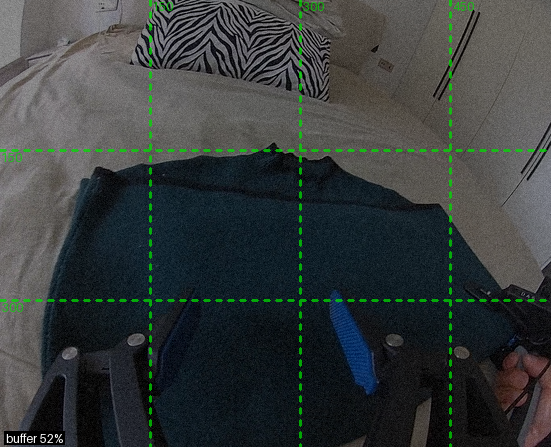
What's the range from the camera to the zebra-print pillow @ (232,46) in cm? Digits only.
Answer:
54.1
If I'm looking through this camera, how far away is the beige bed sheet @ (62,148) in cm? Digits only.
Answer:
20.9
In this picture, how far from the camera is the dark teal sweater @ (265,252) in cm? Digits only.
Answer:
20.2
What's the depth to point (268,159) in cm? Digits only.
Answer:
29.0
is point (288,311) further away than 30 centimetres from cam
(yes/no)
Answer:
no
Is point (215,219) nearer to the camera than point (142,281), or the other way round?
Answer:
point (142,281)
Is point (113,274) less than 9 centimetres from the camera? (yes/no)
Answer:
no
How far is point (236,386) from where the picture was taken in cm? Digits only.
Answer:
12.5
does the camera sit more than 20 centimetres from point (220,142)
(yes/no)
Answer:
yes
